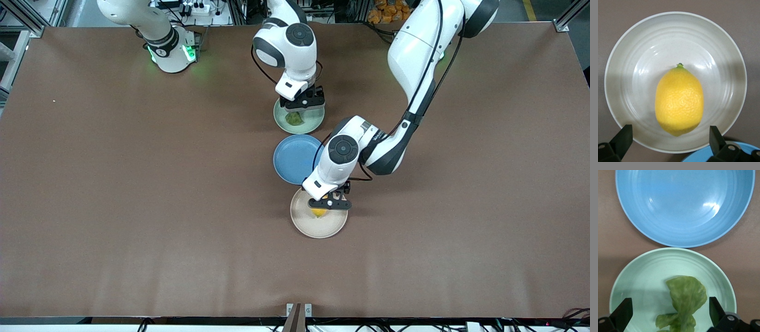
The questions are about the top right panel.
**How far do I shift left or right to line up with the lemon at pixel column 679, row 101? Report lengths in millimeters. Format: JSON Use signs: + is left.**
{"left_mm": -10}

